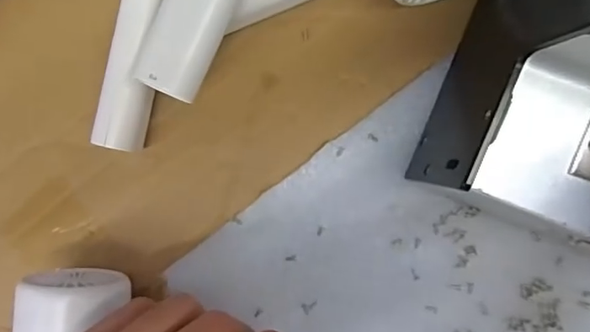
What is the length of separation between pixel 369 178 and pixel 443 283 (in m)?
0.065

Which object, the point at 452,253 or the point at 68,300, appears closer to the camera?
the point at 68,300

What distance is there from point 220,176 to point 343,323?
10.3 centimetres

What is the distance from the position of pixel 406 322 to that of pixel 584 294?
88mm

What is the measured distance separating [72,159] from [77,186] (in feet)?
0.052

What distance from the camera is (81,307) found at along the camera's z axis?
21.8 cm

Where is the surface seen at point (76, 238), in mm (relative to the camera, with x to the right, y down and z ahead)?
(-124, 41, 263)

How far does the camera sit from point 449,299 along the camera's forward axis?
0.280 meters

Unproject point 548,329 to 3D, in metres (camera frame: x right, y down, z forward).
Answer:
(0.123, 0.082, 0.284)

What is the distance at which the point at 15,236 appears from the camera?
0.867 feet

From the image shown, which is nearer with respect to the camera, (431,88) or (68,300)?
(68,300)

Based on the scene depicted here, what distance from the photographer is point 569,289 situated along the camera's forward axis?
28.6cm

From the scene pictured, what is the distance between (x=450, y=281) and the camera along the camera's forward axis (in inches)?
11.02

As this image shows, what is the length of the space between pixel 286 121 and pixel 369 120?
44 mm

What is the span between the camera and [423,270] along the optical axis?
11.00 inches

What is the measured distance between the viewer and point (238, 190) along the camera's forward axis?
0.266 m

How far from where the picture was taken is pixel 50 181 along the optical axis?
0.266 metres

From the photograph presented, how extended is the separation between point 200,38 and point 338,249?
13.4cm

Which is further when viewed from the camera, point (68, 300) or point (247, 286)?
point (247, 286)

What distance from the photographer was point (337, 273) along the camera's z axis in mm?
278

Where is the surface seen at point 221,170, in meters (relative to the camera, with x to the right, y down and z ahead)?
(-0.041, 0.002, 0.265)
